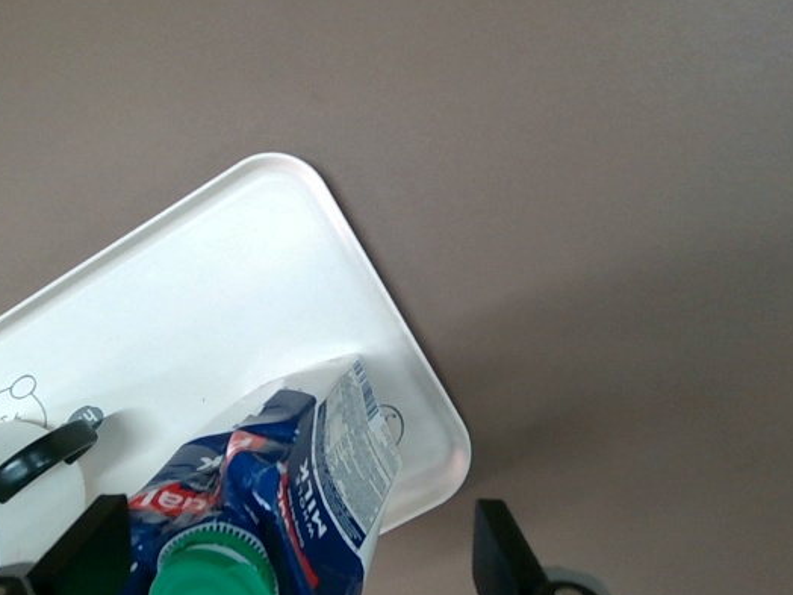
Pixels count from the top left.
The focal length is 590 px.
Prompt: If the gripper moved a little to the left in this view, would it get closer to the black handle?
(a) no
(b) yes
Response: b

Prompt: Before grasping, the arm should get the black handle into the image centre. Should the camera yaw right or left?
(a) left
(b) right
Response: a

